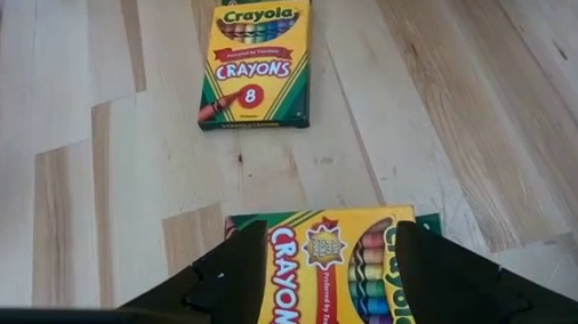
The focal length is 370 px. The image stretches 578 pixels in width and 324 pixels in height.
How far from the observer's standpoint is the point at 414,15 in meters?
0.260

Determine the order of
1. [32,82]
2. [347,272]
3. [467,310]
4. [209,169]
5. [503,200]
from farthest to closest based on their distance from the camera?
[32,82]
[209,169]
[503,200]
[347,272]
[467,310]

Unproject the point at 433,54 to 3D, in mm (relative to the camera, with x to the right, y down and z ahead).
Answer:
(96, -72, 246)

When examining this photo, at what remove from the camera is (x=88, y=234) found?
234mm

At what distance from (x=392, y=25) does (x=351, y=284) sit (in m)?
0.181

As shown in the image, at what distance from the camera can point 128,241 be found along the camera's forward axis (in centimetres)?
22.8

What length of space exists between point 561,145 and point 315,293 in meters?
0.166

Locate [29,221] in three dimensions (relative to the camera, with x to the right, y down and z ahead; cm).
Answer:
(-17.1, 3.9, 24.4)

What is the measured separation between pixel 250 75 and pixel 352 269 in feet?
0.467

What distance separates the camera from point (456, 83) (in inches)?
9.25

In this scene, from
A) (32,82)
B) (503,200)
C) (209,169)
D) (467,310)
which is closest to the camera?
(467,310)

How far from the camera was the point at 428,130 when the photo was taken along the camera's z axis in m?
0.226

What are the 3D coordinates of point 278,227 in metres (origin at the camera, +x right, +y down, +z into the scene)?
(-0.005, 0.034, 0.189)

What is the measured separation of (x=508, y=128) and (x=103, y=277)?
0.849 ft

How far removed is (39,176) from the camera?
257 millimetres

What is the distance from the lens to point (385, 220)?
18.1cm

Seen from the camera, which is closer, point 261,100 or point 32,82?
point 261,100

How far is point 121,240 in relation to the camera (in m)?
0.229

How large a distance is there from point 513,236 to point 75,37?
1.122 ft

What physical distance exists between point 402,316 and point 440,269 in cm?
10.1

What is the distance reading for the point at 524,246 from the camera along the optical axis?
0.192 meters

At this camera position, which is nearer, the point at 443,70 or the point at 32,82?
the point at 443,70

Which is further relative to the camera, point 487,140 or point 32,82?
point 32,82
